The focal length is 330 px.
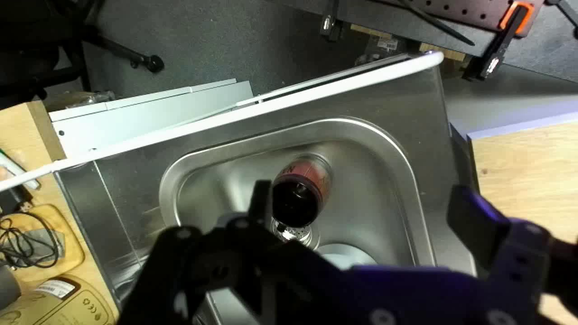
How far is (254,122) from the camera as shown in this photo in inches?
17.67

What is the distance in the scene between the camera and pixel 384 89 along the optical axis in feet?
1.250

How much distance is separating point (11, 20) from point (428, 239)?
4.863 feet

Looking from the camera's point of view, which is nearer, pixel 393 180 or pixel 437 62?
pixel 437 62

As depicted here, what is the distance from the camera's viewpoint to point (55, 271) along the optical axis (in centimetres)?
66.2

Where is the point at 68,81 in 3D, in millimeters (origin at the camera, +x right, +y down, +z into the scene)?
(-951, -353, 1415)

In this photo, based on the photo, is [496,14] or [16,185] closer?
[496,14]

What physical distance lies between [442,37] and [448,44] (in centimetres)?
1.2

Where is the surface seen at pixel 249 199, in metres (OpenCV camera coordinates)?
(-0.082, 0.070, 0.653)

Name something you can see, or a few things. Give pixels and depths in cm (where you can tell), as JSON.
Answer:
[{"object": "reddish-pink cup", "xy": [315, 173], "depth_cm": 54.8}, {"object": "shiny metal drain", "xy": [300, 234]}, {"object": "rectangular stainless-steel sink", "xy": [370, 208], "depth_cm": 59.1}, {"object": "pale round disc", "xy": [345, 254], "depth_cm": 60.5}]

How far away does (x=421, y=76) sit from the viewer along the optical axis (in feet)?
1.190

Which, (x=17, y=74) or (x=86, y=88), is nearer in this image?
(x=17, y=74)

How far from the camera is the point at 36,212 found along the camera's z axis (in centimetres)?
63.0

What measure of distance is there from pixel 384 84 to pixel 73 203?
0.492 meters

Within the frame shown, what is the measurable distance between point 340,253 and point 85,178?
0.452m

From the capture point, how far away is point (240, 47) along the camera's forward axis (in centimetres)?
136.1

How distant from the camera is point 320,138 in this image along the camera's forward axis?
431 millimetres

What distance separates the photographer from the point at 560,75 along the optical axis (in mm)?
449
